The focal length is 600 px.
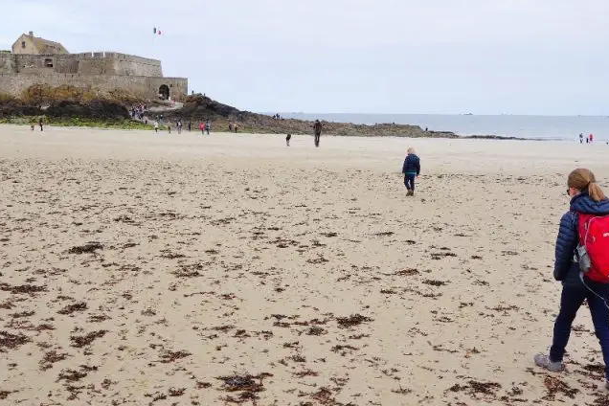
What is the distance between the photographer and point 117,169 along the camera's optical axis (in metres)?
20.9

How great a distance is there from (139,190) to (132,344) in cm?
1051

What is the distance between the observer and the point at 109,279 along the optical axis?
7.89 meters

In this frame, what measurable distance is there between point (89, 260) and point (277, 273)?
281 cm

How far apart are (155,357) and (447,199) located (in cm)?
1139

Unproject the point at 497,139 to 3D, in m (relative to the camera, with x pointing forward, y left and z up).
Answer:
(65.58, -20.94, 6.86)

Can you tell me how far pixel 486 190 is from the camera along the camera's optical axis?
1776cm

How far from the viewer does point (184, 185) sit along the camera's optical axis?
17.0 m

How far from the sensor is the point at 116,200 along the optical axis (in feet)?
46.2

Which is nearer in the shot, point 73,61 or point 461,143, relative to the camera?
point 461,143

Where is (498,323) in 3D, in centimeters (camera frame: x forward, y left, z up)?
(670, -219, -136)

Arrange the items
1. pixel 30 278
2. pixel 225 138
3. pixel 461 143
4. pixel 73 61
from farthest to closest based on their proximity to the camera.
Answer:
1. pixel 73 61
2. pixel 461 143
3. pixel 225 138
4. pixel 30 278

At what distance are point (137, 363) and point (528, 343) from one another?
3943 mm

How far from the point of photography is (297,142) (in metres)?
44.7

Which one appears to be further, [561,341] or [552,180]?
[552,180]

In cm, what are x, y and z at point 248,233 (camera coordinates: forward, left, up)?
(1078, 102, -55)

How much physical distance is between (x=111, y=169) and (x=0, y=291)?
13743 millimetres

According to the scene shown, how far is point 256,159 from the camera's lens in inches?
1036

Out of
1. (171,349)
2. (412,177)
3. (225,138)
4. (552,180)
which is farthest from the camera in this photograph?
(225,138)

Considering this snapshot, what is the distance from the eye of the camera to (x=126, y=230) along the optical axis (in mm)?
10804

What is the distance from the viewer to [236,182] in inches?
703

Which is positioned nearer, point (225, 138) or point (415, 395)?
point (415, 395)

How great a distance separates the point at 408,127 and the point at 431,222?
60.9 metres
